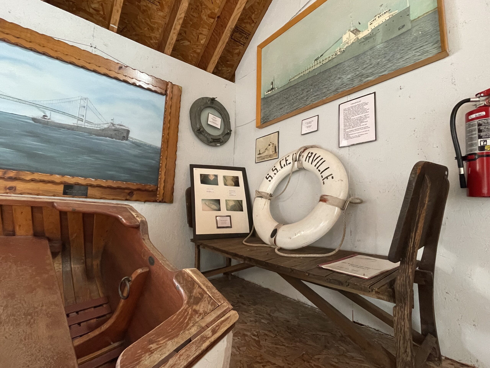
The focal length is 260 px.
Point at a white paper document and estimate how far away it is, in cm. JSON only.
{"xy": [361, 266], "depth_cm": 129.0}
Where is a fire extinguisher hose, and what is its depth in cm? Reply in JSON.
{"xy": [457, 142], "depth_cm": 127.8}
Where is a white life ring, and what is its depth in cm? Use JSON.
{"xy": [319, 213], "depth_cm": 154.4}
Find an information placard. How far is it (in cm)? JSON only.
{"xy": [357, 121], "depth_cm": 174.6}
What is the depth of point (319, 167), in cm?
170.5
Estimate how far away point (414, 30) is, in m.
1.523
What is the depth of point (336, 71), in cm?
189.2
